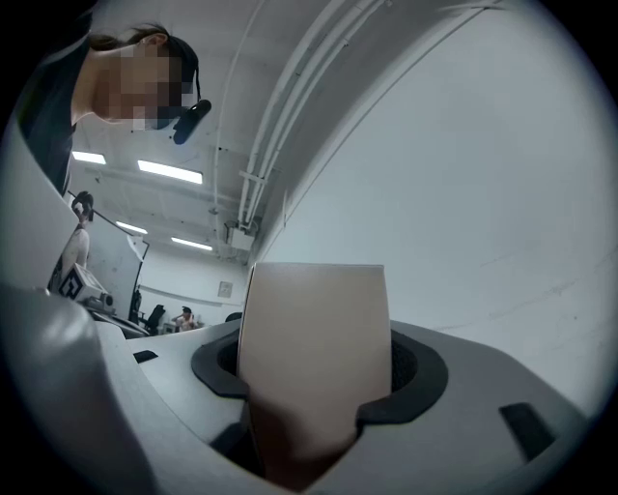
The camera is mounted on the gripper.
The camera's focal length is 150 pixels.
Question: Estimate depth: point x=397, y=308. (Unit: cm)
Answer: 36.6 cm

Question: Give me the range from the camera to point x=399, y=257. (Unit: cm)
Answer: 40.4 cm

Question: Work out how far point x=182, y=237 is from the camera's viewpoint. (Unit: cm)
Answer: 396.1 cm

